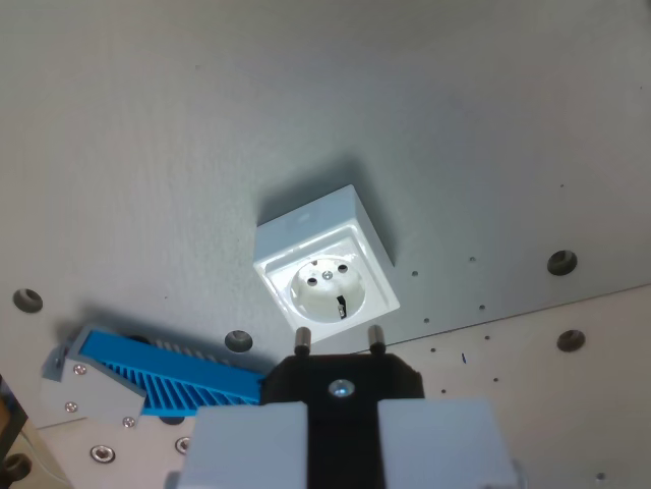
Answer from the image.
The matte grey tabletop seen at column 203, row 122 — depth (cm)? 33.3 centimeters
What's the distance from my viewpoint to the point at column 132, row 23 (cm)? 30.9 centimeters
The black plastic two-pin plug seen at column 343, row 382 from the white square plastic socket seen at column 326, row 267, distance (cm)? 22.2 centimeters
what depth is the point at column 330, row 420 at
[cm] 10.9 centimeters
